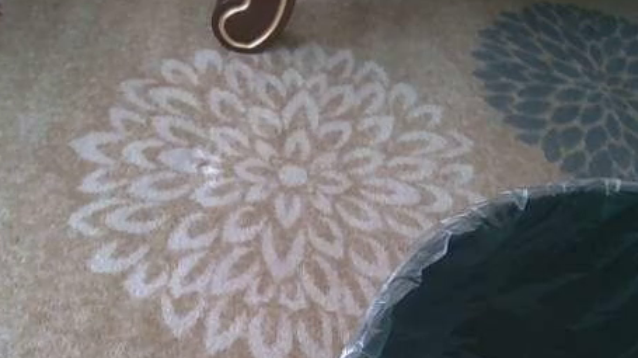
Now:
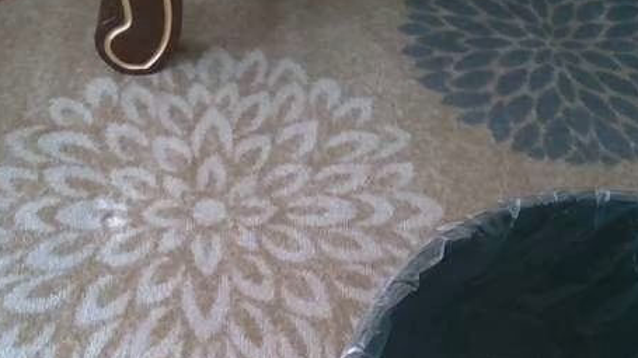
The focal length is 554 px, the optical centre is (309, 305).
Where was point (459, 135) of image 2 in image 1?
[515, 150]
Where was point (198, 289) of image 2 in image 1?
[277, 238]
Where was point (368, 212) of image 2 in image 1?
[430, 200]
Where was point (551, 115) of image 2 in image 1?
[598, 148]
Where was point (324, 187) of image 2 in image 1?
[394, 173]
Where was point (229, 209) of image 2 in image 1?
[310, 177]
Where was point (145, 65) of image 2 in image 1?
[249, 45]
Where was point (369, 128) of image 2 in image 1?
[438, 131]
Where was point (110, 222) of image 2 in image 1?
[205, 169]
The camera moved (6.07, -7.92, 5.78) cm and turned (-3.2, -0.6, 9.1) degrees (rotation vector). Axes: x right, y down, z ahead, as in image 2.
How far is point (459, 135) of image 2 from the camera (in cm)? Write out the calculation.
Same point in image 1: (515, 150)
Lens distortion: small
Without the rotation = (515, 150) rotated by (3.2, 0.6, -9.1) degrees = (495, 83)
Parallax in y = 83 - 135 = -52 px
Pixels from centre = 83 - 305 = -222 px
Depth = (focal length × move down - pixels from centre × move ahead) / parallax = (554 × (-7.92) - (-222) × 5.78) / (-52) = (-4387.68 - (-1283.16)) / (-52) = -3104.52 / (-52) = 59.7 cm
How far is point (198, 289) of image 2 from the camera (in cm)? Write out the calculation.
Same point in image 1: (277, 238)
Lens distortion: small
Without the rotation = (277, 238) rotated by (3.2, 0.6, -9.1) degrees = (270, 212)
Parallax in y = 212 - 289 = -77 px
Pixels from centre = 212 - 305 = -93 px
Depth = (focal length × move down - pixels from centre × move ahead) / parallax = (554 × (-7.92) - (-93) × 5.78) / (-77) = (-4387.68 - (-537.54)) / (-77) = -3850.14 / (-77) = 50.0 cm
